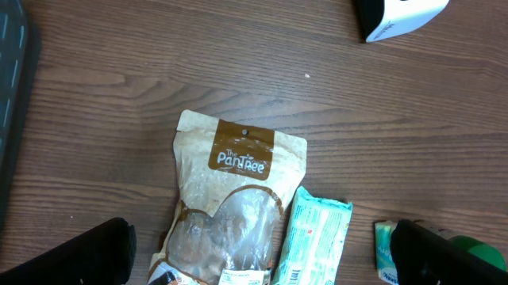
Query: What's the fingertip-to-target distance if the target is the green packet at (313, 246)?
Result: Around 9.5 inches
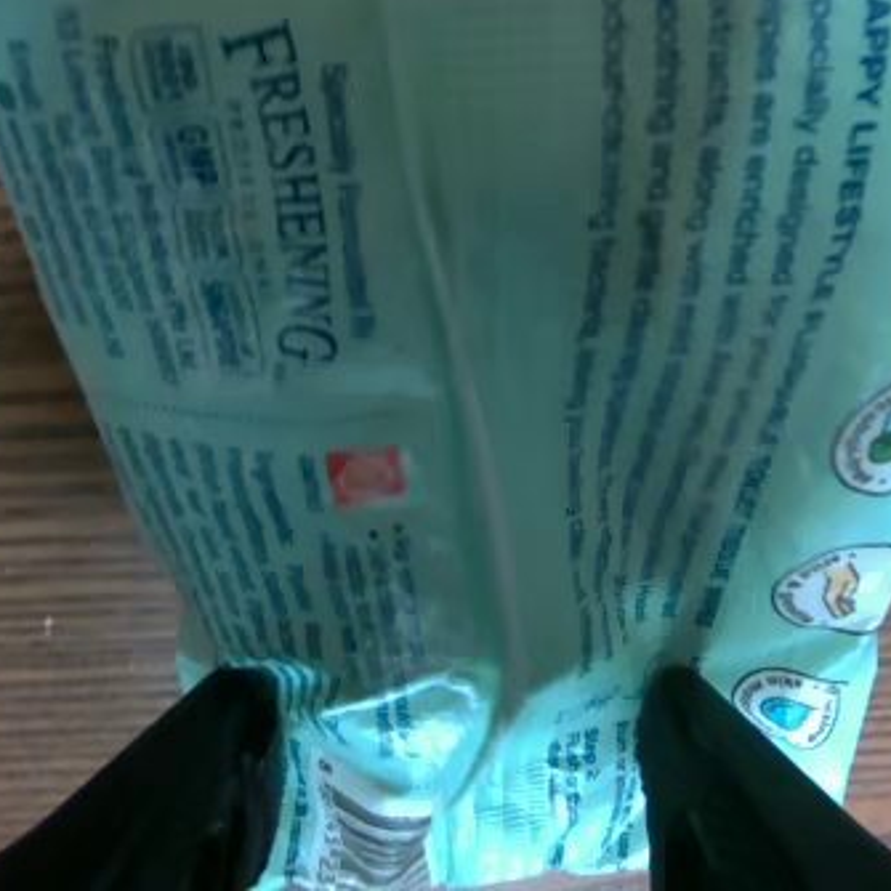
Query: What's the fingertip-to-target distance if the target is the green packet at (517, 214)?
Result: Around 2.3 inches
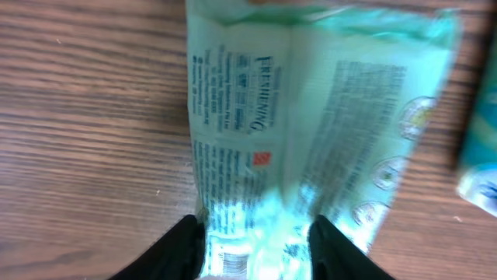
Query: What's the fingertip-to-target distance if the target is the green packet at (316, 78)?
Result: Around 2.4 inches
